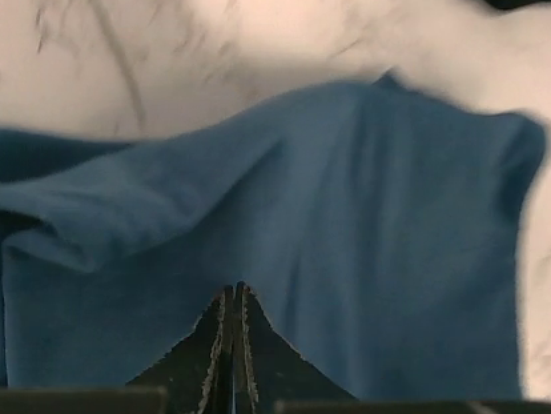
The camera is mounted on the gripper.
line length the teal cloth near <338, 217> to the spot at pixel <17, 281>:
11.9 centimetres.
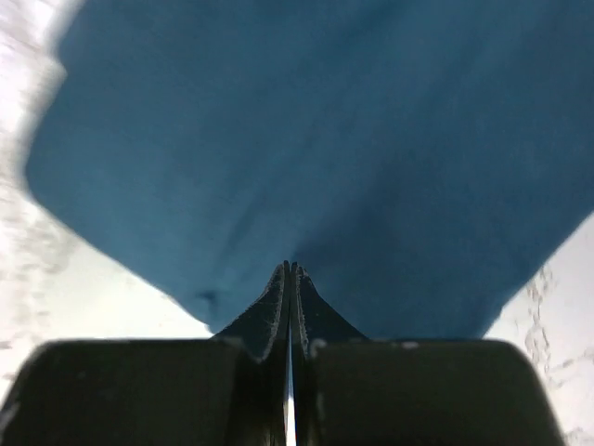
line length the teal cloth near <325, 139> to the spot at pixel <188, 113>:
6.9 centimetres.
